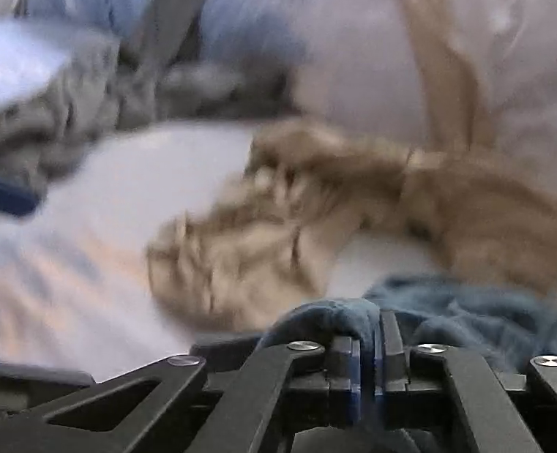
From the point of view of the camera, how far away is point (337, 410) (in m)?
0.088

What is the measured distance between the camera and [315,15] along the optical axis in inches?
25.35

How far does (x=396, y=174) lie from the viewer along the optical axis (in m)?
0.446

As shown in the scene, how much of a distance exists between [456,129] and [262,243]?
30.0 cm

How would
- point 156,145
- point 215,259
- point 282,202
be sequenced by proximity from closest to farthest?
point 215,259 → point 282,202 → point 156,145

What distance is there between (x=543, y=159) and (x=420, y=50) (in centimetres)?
18.8

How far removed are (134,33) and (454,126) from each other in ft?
1.495

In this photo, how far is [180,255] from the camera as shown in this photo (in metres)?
0.350

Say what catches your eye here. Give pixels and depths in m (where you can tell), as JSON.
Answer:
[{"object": "slate-blue garment", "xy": [481, 323]}, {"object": "tan garment", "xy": [372, 213], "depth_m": 0.458}]

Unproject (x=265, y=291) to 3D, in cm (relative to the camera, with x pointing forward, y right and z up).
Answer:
(34.5, -0.9, -4.1)

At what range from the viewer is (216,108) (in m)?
0.620

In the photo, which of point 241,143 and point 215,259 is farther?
point 241,143

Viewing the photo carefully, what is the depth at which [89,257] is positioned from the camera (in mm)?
341

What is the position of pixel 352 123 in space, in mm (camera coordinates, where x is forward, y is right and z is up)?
(634, 86, 121)

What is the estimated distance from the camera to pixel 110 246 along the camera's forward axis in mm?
359

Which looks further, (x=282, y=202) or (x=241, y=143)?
(x=241, y=143)

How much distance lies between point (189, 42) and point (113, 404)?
27.93 inches

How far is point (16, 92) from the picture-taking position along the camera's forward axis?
1.858ft
